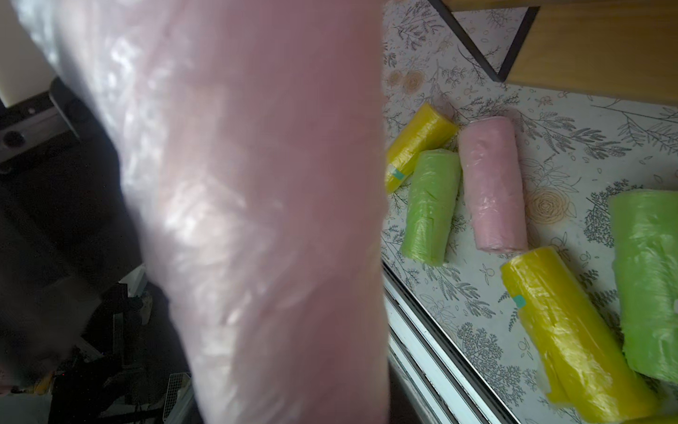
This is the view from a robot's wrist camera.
Report the depth difference of the point at (469, 70) with respect to the point at (647, 382). No need to be exact.
That's about 16 centimetres.

Guess how far the point at (512, 189) is from the lens. No need to be exact.
The point at (512, 189) sits about 37 centimetres away.

How much distance separates the camera from the point at (547, 195)? No need to be exact.
Its depth is about 38 centimetres.

Is the camera more than 80 centimetres away from the point at (582, 223)?
no

what is distance of the point at (629, 32) to the camera
No need to be exact.
The depth is 35 centimetres.

